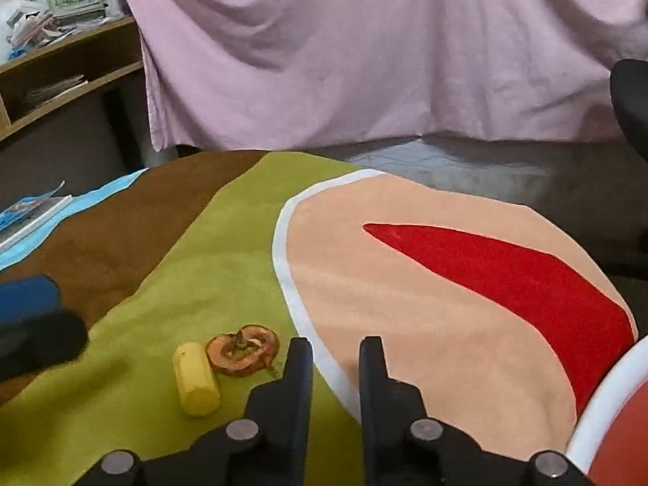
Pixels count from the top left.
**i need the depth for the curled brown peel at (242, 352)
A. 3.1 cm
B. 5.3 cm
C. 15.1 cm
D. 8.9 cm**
C. 15.1 cm

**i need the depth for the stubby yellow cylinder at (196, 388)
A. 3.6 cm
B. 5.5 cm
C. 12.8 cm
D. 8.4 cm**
C. 12.8 cm

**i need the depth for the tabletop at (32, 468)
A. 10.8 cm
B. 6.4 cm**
A. 10.8 cm

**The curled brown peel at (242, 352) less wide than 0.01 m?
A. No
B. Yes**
A. No

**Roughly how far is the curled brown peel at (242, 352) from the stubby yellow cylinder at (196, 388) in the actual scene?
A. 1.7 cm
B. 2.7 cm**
B. 2.7 cm

